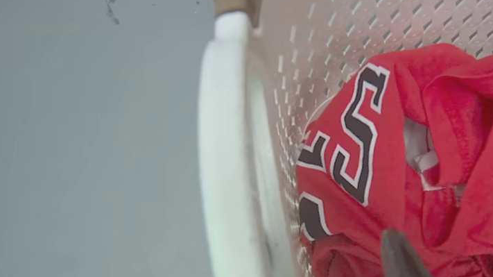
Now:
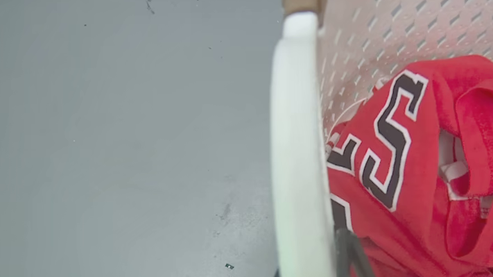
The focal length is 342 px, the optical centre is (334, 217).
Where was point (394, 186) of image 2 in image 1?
[365, 180]
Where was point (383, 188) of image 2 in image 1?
[354, 183]
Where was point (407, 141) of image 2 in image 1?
[373, 134]
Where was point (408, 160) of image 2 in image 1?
[376, 154]
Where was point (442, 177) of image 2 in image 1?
[416, 168]
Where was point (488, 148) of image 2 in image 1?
[458, 136]
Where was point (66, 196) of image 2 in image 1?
[48, 213]
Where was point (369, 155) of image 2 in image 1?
[339, 150]
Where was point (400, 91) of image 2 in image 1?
[364, 84]
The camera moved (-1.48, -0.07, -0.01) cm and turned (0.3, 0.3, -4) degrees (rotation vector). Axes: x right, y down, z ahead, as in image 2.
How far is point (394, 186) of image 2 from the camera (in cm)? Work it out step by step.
Match in image 1: (365, 180)
Lens distortion: small
Without the rotation = (365, 180) rotated by (-0.3, -0.3, 4) degrees = (366, 184)
Parallax in x = 366 - 394 = -28 px
Pixels from centre = 366 - 334 = 32 px
Depth = (focal length * move right - pixels from centre * move ahead) / parallax = (342 * (-1.48) - 32 * (-0.01)) / (-28) = (-506.16 - (-0.32)) / (-28) = -505.84 / (-28) = 18.1 cm
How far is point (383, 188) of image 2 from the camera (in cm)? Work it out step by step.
Match in image 1: (354, 183)
Lens distortion: small
Without the rotation = (354, 183) rotated by (-0.3, -0.3, 4) degrees = (354, 186)
Parallax in x = 354 - 383 = -29 px
Pixels from centre = 354 - 334 = 20 px
Depth = (focal length * move right - pixels from centre * move ahead) / parallax = (342 * (-1.48) - 20 * (-0.01)) / (-29) = (-506.16 - (-0.2)) / (-29) = -505.96 / (-29) = 17.4 cm
